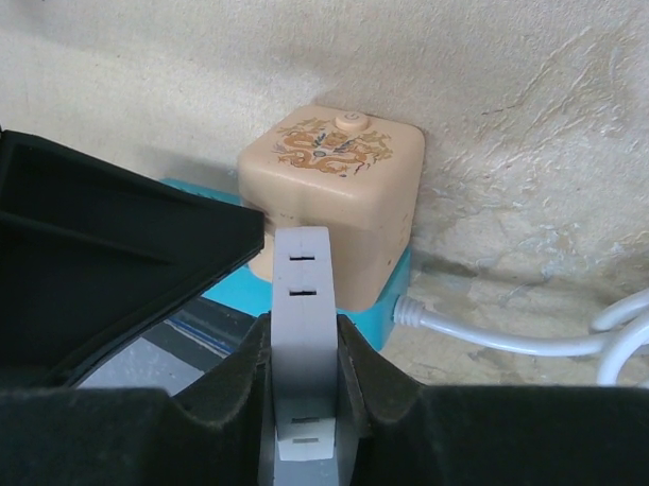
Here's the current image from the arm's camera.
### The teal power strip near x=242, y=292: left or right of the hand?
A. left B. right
A. left

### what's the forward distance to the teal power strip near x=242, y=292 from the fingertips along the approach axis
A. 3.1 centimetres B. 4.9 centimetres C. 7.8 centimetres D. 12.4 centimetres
B. 4.9 centimetres

